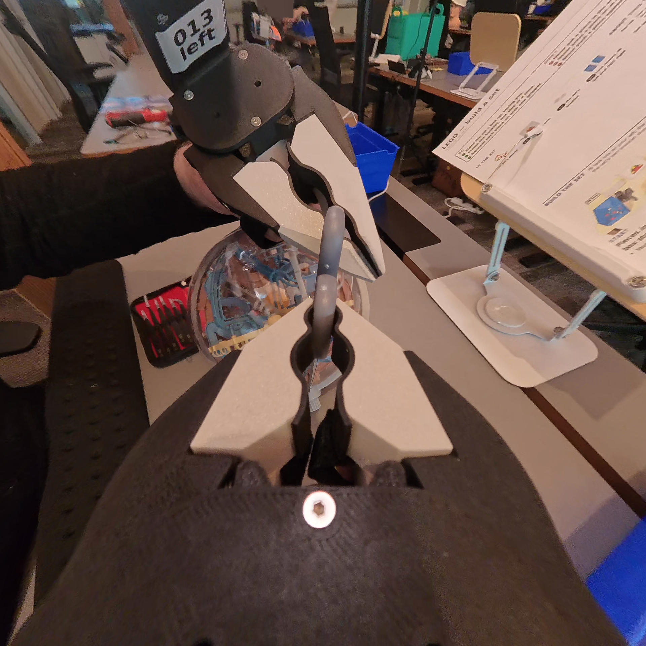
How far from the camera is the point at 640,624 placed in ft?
0.537

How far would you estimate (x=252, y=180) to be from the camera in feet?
0.523

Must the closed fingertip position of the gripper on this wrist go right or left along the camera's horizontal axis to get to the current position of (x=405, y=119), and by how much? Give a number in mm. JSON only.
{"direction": "right", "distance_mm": 980}

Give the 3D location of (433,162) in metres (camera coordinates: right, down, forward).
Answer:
(1.034, -1.502, 2.529)

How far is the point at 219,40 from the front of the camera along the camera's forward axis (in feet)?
0.504

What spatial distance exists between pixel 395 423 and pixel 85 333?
1.649 feet

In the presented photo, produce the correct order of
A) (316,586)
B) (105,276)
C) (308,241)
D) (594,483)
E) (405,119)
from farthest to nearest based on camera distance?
(405,119) → (105,276) → (594,483) → (308,241) → (316,586)

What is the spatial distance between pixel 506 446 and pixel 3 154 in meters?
0.997

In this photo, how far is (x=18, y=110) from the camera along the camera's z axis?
2.996m

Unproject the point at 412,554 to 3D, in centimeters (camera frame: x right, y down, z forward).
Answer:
(1.5, 3.8, 4.4)

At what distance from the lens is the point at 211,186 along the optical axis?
16.0 centimetres

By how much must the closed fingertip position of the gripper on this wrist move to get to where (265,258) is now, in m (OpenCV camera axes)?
(-0.047, -0.038, 0.067)

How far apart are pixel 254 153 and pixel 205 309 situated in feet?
0.388

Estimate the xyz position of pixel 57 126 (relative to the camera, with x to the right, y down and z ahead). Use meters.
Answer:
(-3.530, -2.618, 3.602)

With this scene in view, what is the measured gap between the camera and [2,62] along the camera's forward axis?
3056mm

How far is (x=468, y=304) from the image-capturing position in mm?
458

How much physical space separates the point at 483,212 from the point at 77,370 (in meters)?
2.515

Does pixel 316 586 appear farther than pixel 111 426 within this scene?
No

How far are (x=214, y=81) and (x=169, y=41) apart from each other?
0.028 m

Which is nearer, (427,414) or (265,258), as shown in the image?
(427,414)

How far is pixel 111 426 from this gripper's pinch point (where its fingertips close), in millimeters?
331

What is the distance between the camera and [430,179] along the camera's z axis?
244.3 centimetres

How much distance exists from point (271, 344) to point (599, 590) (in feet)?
1.132

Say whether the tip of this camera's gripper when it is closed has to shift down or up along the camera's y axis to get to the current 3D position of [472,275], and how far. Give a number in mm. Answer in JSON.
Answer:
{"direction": "up", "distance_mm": 73}

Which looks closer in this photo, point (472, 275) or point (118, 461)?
point (118, 461)

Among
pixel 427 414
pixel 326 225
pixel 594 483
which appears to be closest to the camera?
pixel 427 414

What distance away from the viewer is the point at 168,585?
4.1 cm
